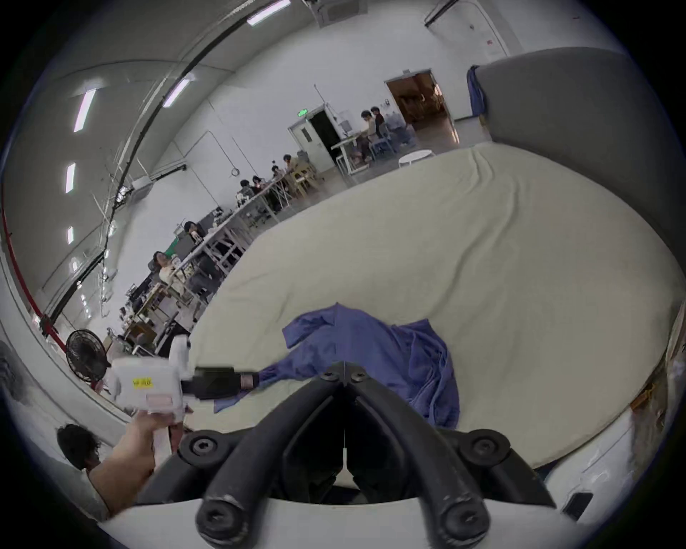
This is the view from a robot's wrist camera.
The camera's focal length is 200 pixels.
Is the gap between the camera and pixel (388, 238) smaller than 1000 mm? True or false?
true
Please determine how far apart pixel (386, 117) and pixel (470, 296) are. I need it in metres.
About 6.700 m.
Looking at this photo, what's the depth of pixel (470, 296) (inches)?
It's 13.7 in away.
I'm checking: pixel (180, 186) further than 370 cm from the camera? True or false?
true
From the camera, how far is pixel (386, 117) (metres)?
Roughly 4.883 m from the viewpoint.
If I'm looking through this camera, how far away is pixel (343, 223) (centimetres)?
Depth: 89.6 cm.
